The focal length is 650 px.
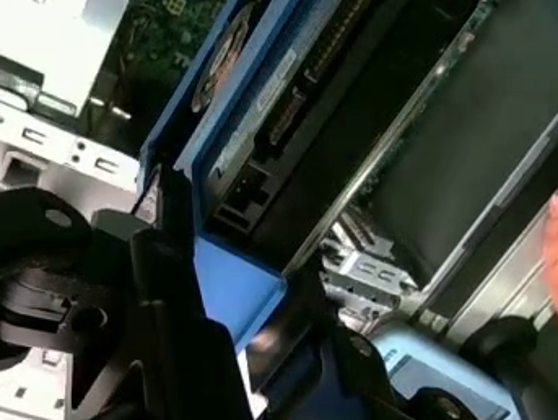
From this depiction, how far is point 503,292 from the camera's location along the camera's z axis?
25.91 inches

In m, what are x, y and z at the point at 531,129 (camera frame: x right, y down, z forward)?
(0.142, -0.045, 0.397)

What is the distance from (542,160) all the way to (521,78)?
0.076 metres

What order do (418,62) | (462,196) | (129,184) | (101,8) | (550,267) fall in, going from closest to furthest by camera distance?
(418,62), (101,8), (129,184), (462,196), (550,267)

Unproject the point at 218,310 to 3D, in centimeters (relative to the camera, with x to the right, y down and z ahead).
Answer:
(-1.4, 2.3, 14.4)

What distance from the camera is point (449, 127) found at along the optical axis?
49.2 cm

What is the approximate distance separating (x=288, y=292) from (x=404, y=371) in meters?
0.518

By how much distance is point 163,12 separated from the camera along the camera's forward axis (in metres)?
0.446

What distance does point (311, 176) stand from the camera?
5.59 inches

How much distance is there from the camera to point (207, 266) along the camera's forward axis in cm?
14.1

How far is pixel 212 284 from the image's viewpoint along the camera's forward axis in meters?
0.142

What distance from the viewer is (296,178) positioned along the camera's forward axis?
14.2 centimetres

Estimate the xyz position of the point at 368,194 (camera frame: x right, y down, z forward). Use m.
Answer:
(0.072, -0.012, 0.548)

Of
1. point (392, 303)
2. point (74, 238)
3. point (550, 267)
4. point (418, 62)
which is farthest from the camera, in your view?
point (550, 267)

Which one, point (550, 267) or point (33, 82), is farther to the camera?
point (550, 267)

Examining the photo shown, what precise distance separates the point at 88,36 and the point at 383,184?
11.85 inches

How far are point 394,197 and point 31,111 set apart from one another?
0.974 feet

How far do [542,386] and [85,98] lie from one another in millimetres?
517

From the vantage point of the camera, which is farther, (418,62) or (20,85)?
(20,85)

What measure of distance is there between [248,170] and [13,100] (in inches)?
7.86

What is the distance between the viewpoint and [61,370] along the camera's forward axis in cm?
57.6

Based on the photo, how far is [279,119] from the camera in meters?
0.139

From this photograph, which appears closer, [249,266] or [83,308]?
[83,308]
